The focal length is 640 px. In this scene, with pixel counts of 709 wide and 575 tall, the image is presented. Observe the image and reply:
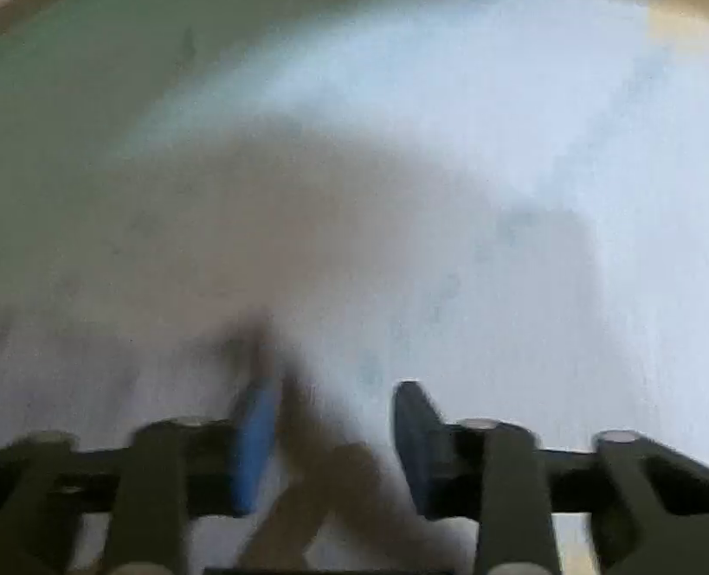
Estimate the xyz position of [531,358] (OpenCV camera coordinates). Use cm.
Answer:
(5.5, 2.2, 19.4)

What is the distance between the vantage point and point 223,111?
348 mm

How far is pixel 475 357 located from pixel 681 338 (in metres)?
0.067

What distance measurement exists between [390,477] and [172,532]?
0.114 m

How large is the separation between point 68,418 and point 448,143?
0.635 feet

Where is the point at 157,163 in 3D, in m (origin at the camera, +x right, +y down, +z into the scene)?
(-0.101, -0.064, 0.321)

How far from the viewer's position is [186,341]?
8.96 inches

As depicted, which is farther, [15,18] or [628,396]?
[15,18]

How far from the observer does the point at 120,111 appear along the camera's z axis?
380 millimetres

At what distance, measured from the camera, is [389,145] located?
0.289m

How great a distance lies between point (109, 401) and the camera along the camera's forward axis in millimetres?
213

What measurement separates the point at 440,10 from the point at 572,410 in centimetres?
29.9

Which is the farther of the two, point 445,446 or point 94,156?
point 94,156

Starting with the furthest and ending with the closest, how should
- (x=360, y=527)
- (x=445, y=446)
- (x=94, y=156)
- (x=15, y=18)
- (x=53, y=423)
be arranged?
(x=15, y=18) > (x=94, y=156) > (x=53, y=423) > (x=360, y=527) > (x=445, y=446)

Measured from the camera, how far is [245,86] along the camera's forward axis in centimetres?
36.3

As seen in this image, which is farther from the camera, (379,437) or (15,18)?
(15,18)

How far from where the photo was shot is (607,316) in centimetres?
19.9

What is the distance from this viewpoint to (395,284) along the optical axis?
0.228 meters

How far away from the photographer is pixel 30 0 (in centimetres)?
58.8

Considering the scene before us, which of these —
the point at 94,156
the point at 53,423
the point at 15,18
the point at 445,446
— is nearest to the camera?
the point at 445,446

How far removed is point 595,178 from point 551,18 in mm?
160

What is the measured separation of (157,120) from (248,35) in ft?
0.351

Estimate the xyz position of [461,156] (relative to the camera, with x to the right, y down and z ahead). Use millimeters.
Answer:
(46, -56, 272)
